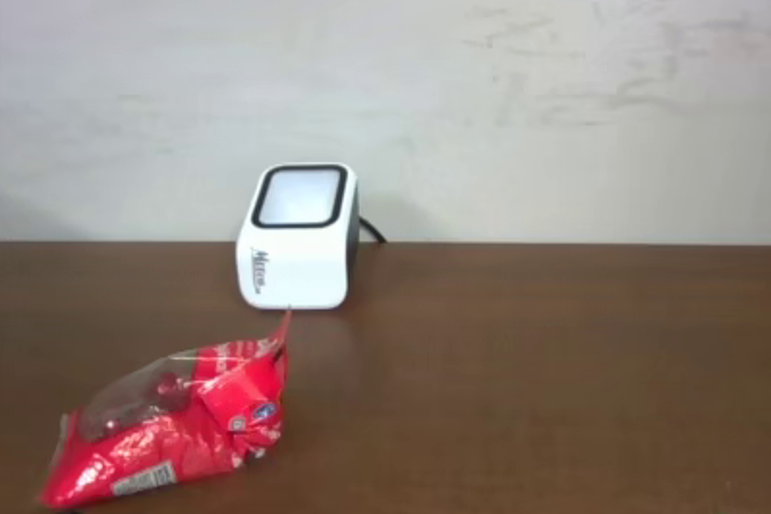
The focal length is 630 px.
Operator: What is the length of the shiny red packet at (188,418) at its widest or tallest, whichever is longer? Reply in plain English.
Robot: The object referred to as the shiny red packet at (188,418) is roughly 138 millimeters long.
